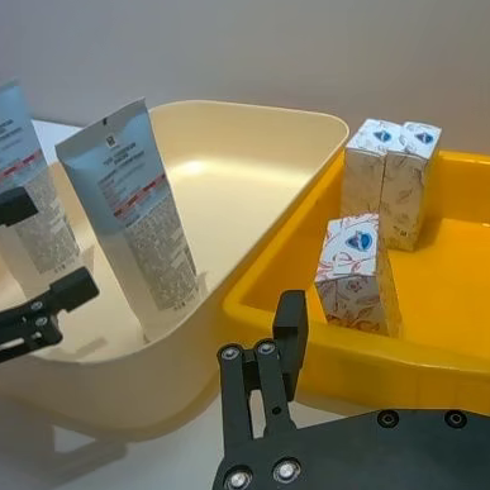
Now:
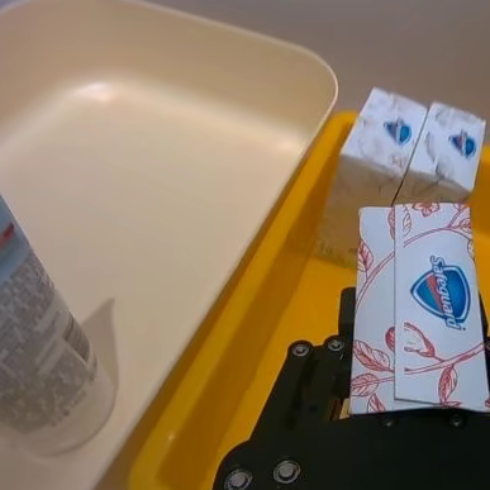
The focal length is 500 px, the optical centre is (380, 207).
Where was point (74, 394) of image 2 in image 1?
[188, 292]
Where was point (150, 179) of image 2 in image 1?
[228, 210]
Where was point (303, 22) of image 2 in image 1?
[326, 100]
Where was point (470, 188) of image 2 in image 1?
[427, 157]
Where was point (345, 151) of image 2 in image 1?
[348, 147]
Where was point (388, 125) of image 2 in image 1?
[375, 134]
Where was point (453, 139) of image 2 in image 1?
[418, 136]
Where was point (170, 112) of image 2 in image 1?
[240, 174]
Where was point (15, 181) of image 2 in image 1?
hidden
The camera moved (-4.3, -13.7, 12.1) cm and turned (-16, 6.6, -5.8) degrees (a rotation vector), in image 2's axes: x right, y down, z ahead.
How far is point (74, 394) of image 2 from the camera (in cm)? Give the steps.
Match in image 1: (188, 292)
Lens distortion: too large to triangulate
Estimated depth ≈ 22.1 cm
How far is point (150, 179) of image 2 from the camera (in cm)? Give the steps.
Match in image 1: (228, 210)
Lens distortion: small
Corrected for the turn = (228, 210) rotated by (16, -6.6, 5.8) degrees = (162, 44)
Disparity in y = 44 - 179 = -135 px
Pixels from centre = 44 - 207 = -163 px
Depth = (focal length * move down - pixels from centre * move ahead) / disparity = (500 * (-13.7) - (-163) * 12.1) / (-135) = (-6850 - (-1972.3)) / (-135) = -4877.7 / (-135) = 36.1 cm
